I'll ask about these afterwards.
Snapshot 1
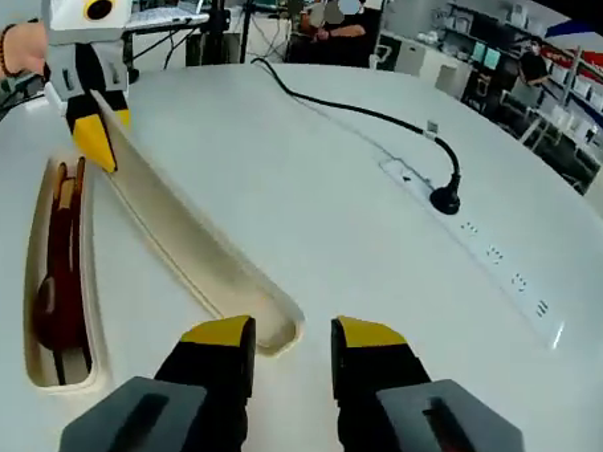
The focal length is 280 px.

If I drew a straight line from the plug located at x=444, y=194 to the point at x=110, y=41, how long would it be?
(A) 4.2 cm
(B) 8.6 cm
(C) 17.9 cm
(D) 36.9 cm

D

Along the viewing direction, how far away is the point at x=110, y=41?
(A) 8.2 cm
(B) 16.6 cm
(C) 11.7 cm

B

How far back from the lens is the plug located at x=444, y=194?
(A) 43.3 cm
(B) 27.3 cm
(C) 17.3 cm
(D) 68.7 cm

B

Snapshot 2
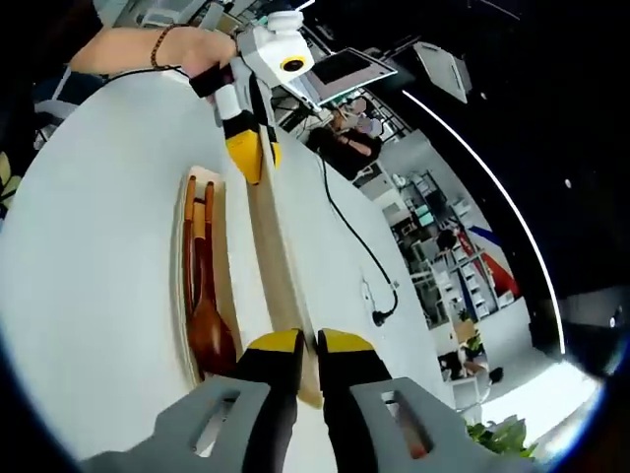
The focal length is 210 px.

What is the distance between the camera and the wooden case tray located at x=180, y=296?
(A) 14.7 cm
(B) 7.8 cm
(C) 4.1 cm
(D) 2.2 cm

A

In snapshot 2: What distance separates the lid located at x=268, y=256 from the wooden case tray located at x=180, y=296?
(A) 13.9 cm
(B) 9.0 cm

B

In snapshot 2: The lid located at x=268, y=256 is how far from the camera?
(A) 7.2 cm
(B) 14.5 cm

B

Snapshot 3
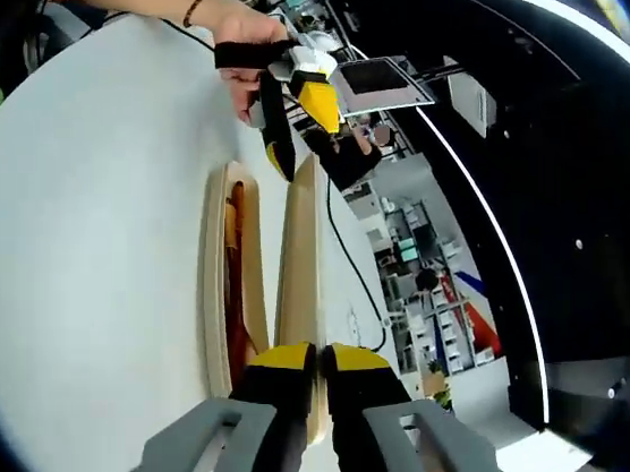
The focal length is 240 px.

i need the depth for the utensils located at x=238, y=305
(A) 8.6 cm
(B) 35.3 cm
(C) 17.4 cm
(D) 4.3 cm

C

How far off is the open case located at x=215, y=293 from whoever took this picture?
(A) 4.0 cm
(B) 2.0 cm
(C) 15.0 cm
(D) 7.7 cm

C

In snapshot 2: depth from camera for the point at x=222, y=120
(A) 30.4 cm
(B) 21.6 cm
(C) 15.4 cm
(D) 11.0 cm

C

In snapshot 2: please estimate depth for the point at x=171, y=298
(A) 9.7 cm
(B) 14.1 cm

B

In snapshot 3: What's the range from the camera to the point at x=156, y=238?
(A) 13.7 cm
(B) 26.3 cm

A

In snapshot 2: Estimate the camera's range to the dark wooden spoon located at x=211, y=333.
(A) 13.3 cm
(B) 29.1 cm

A

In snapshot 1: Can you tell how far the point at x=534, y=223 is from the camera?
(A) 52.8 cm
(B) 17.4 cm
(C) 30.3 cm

C

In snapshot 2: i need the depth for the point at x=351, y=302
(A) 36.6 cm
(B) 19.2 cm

A

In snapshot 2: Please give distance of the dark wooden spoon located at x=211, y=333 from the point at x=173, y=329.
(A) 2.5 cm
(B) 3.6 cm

B

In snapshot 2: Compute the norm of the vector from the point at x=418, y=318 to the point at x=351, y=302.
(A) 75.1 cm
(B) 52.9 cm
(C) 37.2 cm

B

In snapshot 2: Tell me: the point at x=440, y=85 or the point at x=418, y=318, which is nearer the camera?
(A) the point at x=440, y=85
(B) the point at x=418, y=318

B

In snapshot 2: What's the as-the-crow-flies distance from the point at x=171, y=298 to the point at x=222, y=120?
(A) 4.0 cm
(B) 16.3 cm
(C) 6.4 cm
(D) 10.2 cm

B

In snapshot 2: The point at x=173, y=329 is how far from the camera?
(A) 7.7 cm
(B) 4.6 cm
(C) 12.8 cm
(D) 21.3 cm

C

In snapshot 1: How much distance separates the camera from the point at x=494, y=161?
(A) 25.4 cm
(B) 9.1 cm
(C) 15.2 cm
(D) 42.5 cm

D

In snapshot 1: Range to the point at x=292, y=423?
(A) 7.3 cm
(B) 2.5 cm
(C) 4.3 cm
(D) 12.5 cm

D

